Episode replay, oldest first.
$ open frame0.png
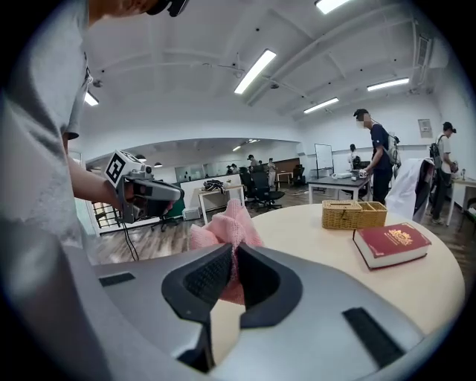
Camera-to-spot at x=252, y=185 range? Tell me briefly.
287 cm or so.
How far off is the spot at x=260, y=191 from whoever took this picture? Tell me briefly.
265 cm, roughly.
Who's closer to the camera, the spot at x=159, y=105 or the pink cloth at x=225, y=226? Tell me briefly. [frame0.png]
The pink cloth at x=225, y=226, by the look of it.
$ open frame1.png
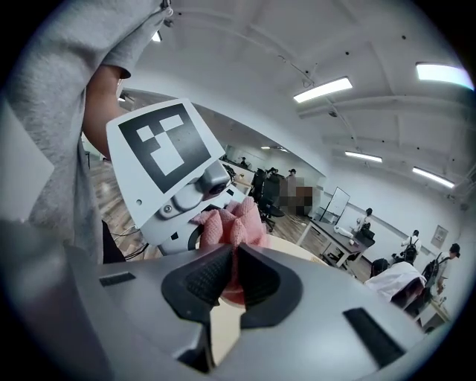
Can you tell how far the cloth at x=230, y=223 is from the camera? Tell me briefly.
Somewhere near 12 cm.
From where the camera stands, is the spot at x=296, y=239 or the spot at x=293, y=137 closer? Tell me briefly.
Closer: the spot at x=296, y=239
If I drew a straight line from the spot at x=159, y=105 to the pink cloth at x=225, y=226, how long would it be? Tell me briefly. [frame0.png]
Around 399 cm, point to point.
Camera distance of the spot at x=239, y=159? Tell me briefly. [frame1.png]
Roughly 479 cm from the viewpoint.
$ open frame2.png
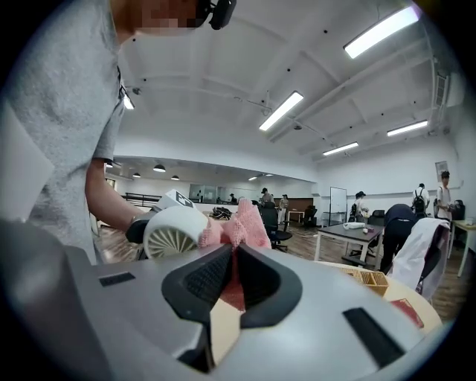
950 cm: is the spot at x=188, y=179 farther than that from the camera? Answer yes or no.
no
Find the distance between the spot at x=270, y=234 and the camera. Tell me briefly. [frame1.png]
About 230 cm.
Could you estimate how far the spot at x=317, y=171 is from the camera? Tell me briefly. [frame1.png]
430 cm.
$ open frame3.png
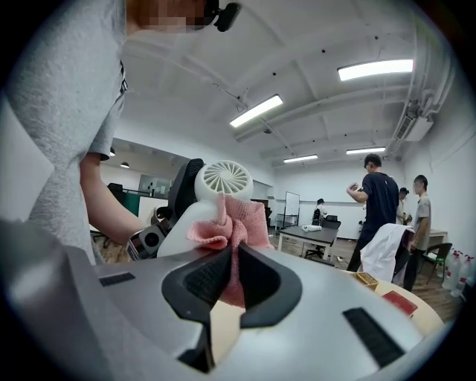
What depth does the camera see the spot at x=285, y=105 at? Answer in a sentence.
Its depth is about 234 cm.
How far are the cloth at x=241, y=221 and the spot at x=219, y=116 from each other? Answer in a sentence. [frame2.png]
It comes to 381 cm.
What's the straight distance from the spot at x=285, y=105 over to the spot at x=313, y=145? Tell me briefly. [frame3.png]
Estimated: 194 cm.
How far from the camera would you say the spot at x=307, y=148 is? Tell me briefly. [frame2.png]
Roughly 398 cm.
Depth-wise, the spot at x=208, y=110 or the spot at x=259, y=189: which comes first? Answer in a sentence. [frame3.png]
The spot at x=208, y=110 is closest.
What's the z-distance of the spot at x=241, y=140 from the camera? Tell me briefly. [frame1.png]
Around 454 cm.
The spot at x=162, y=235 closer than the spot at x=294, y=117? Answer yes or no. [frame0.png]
yes
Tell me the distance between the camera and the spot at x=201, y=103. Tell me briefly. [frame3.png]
Looks like 258 cm.
